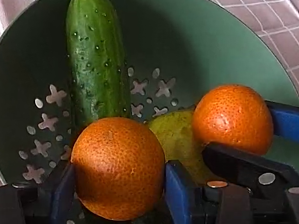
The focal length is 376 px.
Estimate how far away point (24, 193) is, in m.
0.100
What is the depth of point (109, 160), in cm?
14.1
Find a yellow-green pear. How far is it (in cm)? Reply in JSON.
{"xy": [179, 136], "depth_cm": 21.8}
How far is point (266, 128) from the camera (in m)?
0.177
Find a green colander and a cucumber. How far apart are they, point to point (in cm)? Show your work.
Green colander: pixel (222, 26), depth ≈ 26.2 cm
Cucumber: pixel (96, 51), depth ≈ 21.9 cm
Difference across the image ≈ 9.0 cm
Depth difference = 26.2 - 21.9 = 4.3 cm
Distance = √(difference across the image² + depth difference²) = √(9.0² + 4.3²) = 10.0 cm
